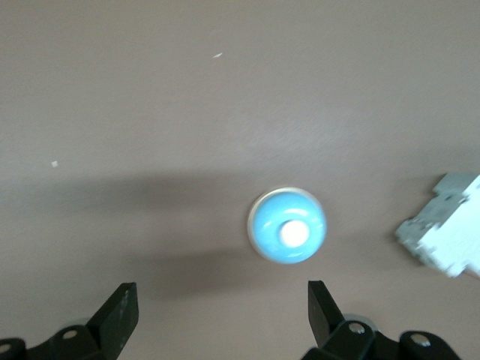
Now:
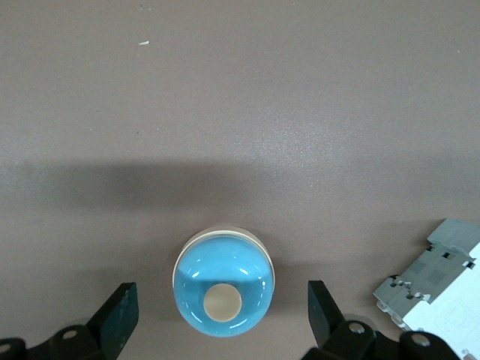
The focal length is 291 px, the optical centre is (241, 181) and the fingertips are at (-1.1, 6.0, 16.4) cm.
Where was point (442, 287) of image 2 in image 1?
[446, 218]
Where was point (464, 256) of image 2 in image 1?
[461, 196]
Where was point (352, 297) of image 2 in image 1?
[379, 236]
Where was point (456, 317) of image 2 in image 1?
[456, 239]
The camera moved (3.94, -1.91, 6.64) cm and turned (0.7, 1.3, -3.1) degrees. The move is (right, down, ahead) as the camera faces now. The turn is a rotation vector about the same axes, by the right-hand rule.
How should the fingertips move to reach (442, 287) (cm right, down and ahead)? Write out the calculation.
Match in image 1: (446, 218)
Lens distortion: small
Without the rotation = (446, 218) rotated by (-0.7, -1.3, 3.1) degrees = (434, 232)
Shift in y = 232 - 287 = -55 px
Pixels from centre = 232 - 181 = 51 px
Depth = (focal length · move down - pixels from centre · move ahead) / shift = (291 · (-1.91) - 51 · 6.64) / (-55) = (-555.81 - 338.64) / (-55) = -894.45 / (-55) = 16.3 cm
Right of the camera ≈ 11.4 cm
Down from the camera ≈ 6.0 cm
Offset = (right, down, depth) - fingertips = (11.4, 6.0, 16.3) - (-1.1, 6.0, 16.4) = (12.5, 0.0, -0.1) cm
Is that point where the fingertips would close? no
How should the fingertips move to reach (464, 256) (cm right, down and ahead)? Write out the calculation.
Match in image 1: (461, 196)
Lens distortion: small
Without the rotation = (461, 196) rotated by (-0.7, -1.3, 3.1) degrees = (450, 211)
Shift in y = 211 - 256 = -45 px
Pixels from centre = 211 - 181 = 30 px
Depth = (focal length · move down - pixels from centre · move ahead) / shift = (291 · (-1.91) - 30 · 6.64) / (-45) = (-555.81 - 199.2) / (-45) = -755.01 / (-45) = 16.8 cm
Right of the camera = (x - centre x) · depth / focal length = (464 - 241) · 16.8 / 291 = 12.9 cm
Down from the camera = (y - centre y) · depth / focal length = (256 - 181) · 16.8 / 291 = 4.3 cm
Offset = (right, down, depth) - fingertips = (12.9, 4.3, 16.8) - (-1.1, 6.0, 16.4) = (14.0, -1.7, 0.4) cm
Is that point where the fingertips would close? no
